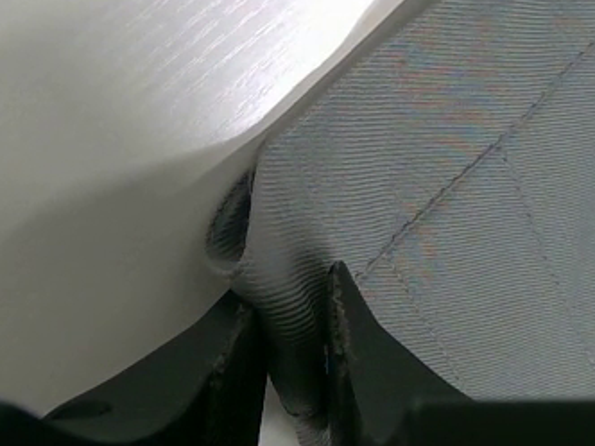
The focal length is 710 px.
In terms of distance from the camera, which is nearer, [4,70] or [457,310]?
[4,70]

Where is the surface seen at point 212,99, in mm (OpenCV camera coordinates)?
(-16, -23, 131)

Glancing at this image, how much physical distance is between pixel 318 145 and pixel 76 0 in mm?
56

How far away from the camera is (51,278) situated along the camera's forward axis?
0.122m

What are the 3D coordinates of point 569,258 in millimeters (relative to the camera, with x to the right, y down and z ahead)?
(81, 11, 207)

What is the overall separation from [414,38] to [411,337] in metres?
0.074

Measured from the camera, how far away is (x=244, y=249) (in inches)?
5.48

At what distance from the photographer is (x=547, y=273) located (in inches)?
7.97

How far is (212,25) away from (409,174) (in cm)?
6.1

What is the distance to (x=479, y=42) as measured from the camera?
0.544 feet

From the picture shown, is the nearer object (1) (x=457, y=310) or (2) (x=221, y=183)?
(2) (x=221, y=183)

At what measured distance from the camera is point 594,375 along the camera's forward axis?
0.231 m

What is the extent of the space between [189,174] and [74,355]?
3.8 centimetres

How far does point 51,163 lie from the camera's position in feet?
0.384

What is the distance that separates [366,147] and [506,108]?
4.6 centimetres

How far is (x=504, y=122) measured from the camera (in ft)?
0.583

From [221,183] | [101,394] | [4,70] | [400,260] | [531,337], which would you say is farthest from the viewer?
[531,337]

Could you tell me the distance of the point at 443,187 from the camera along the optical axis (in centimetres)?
17.2

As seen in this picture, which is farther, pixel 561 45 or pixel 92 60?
pixel 561 45

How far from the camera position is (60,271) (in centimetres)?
12.3

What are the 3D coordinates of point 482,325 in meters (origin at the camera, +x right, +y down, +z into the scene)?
(0.051, 0.028, 0.194)

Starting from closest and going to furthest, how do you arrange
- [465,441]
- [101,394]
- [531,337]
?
[465,441]
[101,394]
[531,337]

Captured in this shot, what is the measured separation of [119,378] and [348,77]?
84 millimetres
